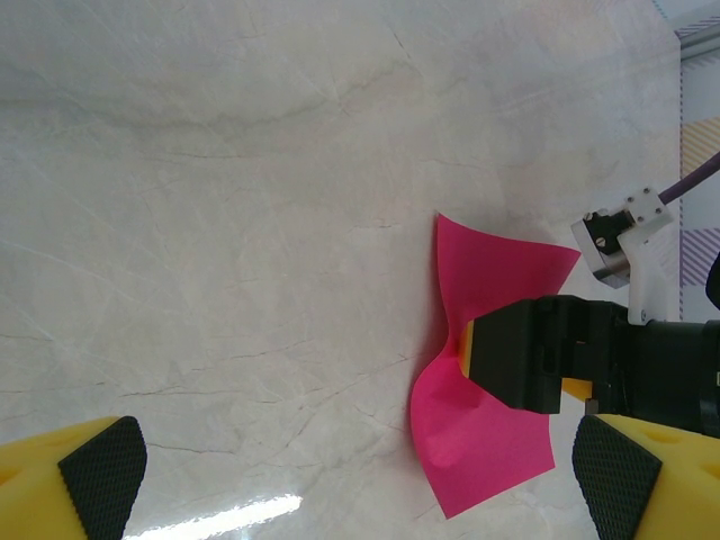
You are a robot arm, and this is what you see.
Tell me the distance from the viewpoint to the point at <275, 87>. Its depth is about 212 mm.
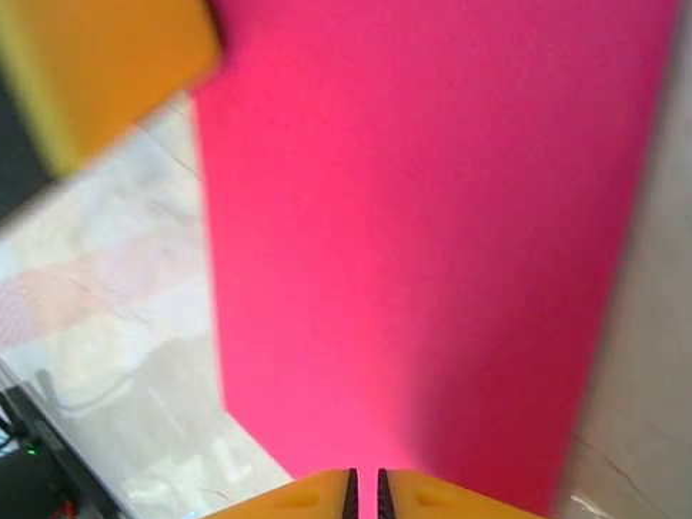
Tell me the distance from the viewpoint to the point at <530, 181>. Its depth is about 72 mm.
